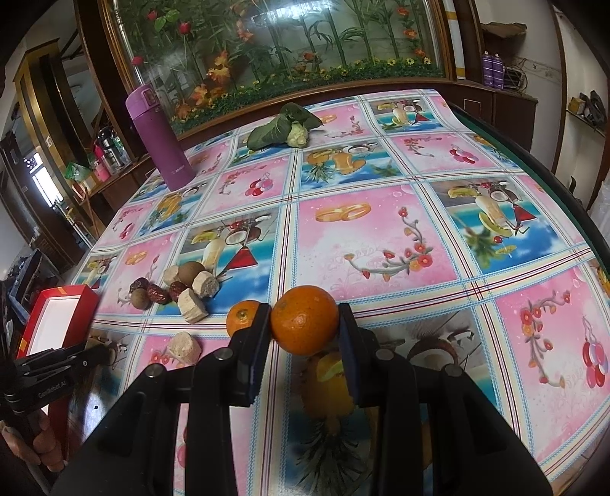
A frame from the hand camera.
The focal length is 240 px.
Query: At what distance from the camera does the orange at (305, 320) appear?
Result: About 9.8 cm
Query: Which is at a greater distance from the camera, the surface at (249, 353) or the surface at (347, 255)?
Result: The surface at (347, 255)
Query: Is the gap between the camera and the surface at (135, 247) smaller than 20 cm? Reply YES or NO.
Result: NO
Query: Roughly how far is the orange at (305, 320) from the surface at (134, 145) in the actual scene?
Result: About 174.9 cm
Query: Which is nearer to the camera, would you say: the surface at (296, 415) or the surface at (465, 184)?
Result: The surface at (296, 415)
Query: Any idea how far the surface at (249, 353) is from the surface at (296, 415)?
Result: About 6.7 cm
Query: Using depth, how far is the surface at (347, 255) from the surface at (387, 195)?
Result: About 8.7 cm
